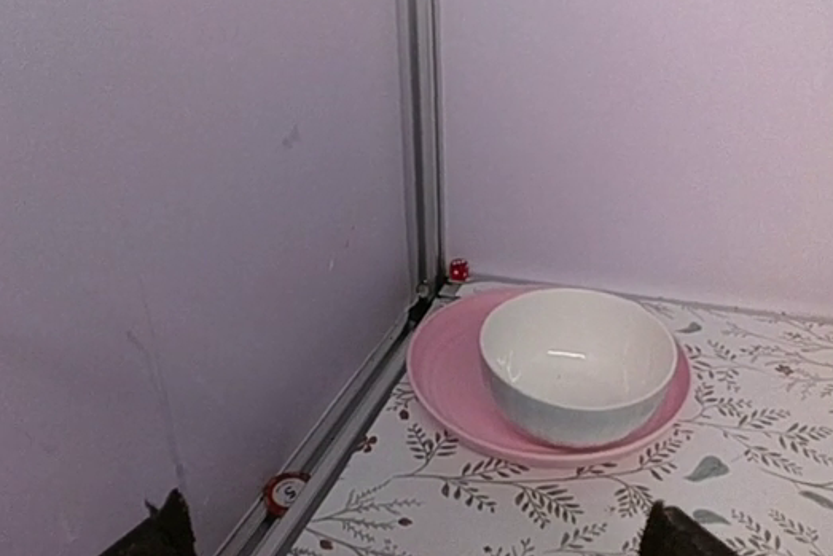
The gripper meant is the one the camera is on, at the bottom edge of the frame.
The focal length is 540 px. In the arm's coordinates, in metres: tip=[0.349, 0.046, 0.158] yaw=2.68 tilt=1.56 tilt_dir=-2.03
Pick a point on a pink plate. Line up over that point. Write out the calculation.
Pink plate: pixel (453, 371)
Going straight down, the gripper lands: below the picture
Offset right in the picture ≈ 0.019 m
Offset up in the picture ≈ 0.237 m
Picture right, in the arm's axes = (cos(yaw), sin(yaw)) = (cos(2.68), sin(2.68)) = (-0.895, 0.445)
Picture up, in the arm's axes = (-sin(yaw), cos(yaw)) = (-0.445, -0.895)
Move = offset right · picture right + offset up · picture up = 0.019 · (-0.895, 0.445) + 0.237 · (-0.445, -0.895) = (-0.122, -0.204) m
Target = tip + move = (0.349, 0.046) + (-0.122, -0.204) = (0.227, -0.158) m
Length of the move = √((-0.122)² + (-0.204)²) = 0.238 m
Lined up before moving (within 0.02 m)? 0.238 ≥ 0.02, so no
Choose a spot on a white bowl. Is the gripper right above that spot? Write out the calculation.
White bowl: pixel (577, 364)
Going straight down, the gripper lands: below the picture
Offset right in the picture ≈ 0.098 m
Offset up in the picture ≈ 0.215 m
Picture right, in the arm's axes = (cos(yaw), sin(yaw)) = (cos(2.68), sin(2.68)) = (-0.895, 0.445)
Picture up, in the arm's axes = (-sin(yaw), cos(yaw)) = (-0.445, -0.895)
Move = offset right · picture right + offset up · picture up = 0.098 · (-0.895, 0.445) + 0.215 · (-0.445, -0.895) = (-0.183, -0.149) m
Target = tip + move = (0.349, 0.046) + (-0.183, -0.149) = (0.166, -0.103) m
Length of the move = √((-0.183)² + (-0.149)²) = 0.236 m
Lined up (within 0.02 m)? 0.236 ≥ 0.02, so no
